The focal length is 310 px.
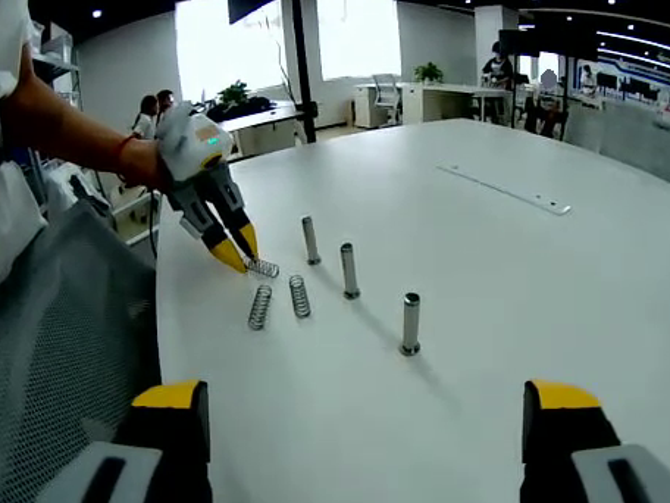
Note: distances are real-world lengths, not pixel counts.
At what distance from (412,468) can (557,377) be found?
138mm

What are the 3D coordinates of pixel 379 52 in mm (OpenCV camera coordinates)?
(698, -3461, 4555)

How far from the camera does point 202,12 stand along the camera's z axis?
3142 millimetres

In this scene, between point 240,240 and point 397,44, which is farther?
point 397,44

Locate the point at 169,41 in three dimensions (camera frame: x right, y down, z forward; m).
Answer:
(-2.436, -2.881, 3.173)

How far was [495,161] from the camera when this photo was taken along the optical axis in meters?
0.641

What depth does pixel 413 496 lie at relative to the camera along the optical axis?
0.466ft

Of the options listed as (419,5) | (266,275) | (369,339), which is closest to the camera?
(369,339)

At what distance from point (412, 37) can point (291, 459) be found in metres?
6.164

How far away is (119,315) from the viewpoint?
0.282 metres

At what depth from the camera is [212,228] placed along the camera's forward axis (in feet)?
1.108

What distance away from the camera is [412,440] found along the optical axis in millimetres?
177

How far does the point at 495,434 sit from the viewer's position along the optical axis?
6.50 inches

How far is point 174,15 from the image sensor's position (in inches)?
118.01

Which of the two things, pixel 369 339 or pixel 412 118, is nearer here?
pixel 369 339

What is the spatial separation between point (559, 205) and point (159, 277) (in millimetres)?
640

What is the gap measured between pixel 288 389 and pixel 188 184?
24.2 cm

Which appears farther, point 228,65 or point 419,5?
point 419,5

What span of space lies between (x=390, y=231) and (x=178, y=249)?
0.324 meters

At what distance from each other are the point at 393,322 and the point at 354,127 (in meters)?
5.187

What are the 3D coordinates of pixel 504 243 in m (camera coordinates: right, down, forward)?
(0.217, -0.009, 0.356)

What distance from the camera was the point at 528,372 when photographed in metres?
0.200

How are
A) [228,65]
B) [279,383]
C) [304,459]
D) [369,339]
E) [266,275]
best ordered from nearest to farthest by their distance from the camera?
[304,459]
[279,383]
[369,339]
[266,275]
[228,65]
